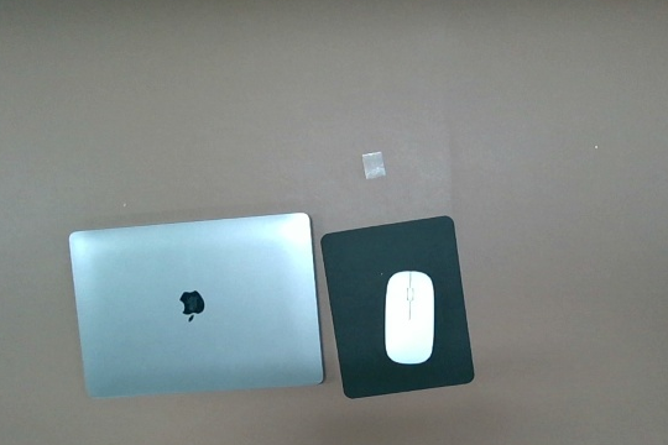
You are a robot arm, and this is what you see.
Which would survive longer if the image were gradually cropped from the right: the silver laptop or the white mouse?
The silver laptop
Would a sticker reading 'bigger of the pair' be misplaced if it went on the silver laptop rather than the white mouse?
No
Which of the image's two halves, right or left, should you print if you want the silver laptop in the print?
Left
If an opening were sized for the silver laptop but the white mouse needed to pass through, would it be too narrow or too wide?
Too wide
